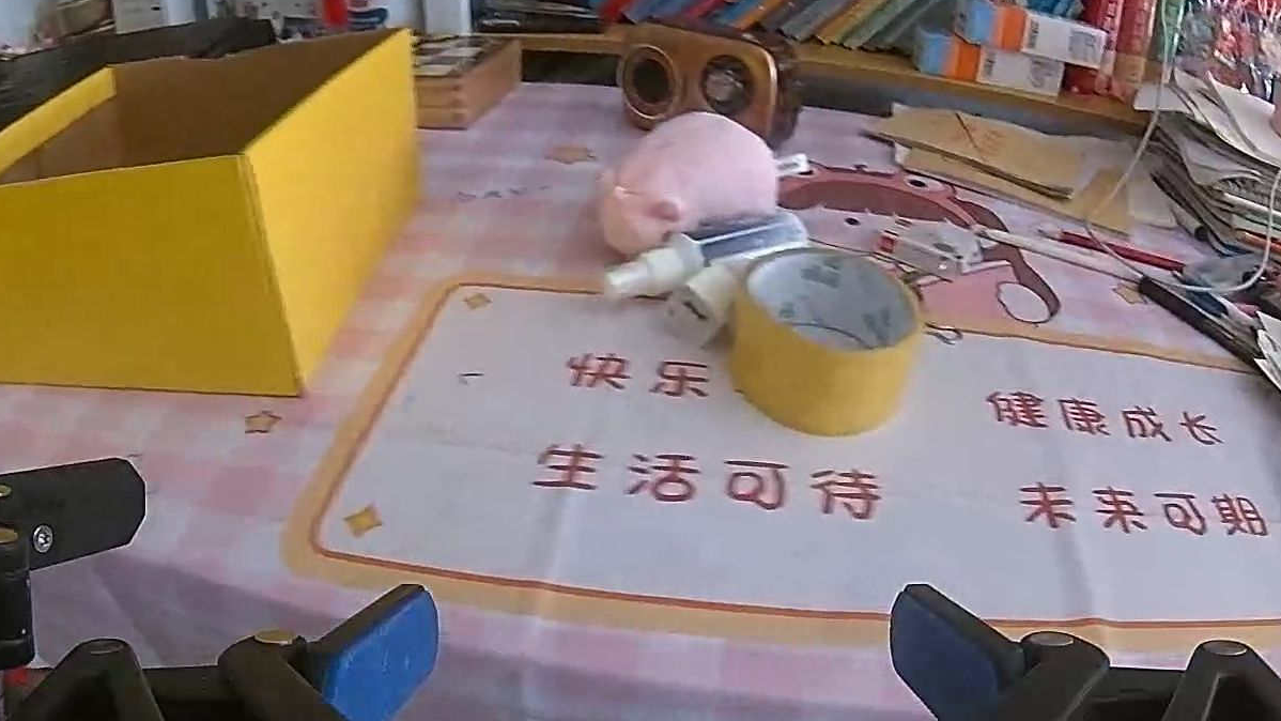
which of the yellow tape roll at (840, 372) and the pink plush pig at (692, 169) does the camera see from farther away the pink plush pig
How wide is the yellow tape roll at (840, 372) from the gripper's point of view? around 8.0 cm
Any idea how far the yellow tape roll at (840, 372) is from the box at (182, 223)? around 27.9 cm
